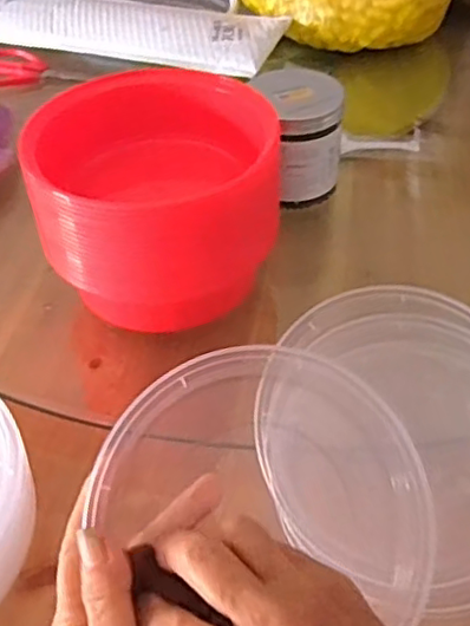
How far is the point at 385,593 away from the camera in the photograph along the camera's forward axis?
0.370m

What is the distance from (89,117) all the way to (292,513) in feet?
0.972

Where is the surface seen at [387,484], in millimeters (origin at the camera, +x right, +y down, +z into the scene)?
(80, 90, 377)

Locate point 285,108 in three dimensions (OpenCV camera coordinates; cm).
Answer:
(4.0, -16.3, 56.7)

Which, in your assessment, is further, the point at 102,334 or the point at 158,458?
the point at 102,334

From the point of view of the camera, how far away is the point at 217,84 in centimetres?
50.6

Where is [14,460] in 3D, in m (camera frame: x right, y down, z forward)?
(-0.129, 0.086, 0.420)

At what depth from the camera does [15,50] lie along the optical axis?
2.720 feet

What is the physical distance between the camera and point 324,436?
38.6cm

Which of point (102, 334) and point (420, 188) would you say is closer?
point (102, 334)

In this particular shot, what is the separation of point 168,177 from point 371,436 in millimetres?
255

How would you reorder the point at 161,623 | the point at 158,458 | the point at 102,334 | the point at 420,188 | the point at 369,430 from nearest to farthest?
1. the point at 161,623
2. the point at 369,430
3. the point at 158,458
4. the point at 102,334
5. the point at 420,188

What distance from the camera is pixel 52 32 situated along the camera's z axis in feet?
2.729

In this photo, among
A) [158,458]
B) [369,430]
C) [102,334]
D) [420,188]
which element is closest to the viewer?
[369,430]

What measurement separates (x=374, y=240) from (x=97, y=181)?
254 mm

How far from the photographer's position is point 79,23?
0.829 m

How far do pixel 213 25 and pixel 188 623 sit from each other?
0.659m

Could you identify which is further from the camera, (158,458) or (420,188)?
(420,188)

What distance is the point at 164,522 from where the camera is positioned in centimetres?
34.8

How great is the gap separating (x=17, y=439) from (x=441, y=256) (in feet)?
1.241

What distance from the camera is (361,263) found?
613 mm

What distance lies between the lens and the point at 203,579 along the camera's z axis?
0.291 metres

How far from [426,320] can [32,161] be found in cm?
27.2
